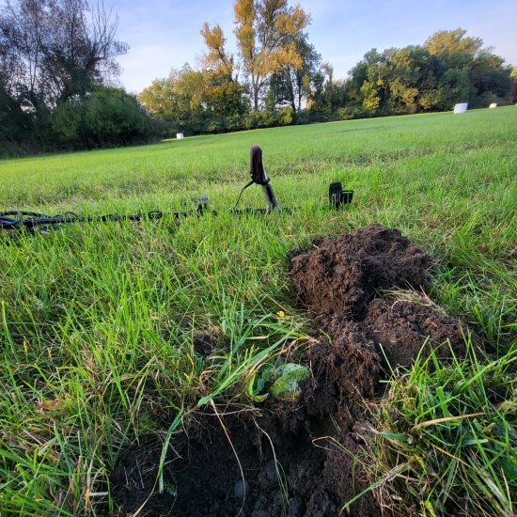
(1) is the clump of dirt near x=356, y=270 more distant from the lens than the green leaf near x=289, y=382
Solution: yes
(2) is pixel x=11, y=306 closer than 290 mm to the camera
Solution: no
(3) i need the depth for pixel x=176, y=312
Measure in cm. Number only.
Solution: 57.1
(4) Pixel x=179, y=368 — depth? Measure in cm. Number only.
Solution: 46.6
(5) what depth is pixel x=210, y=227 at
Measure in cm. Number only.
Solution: 79.2
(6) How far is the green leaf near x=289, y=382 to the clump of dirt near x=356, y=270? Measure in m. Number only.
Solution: 0.200
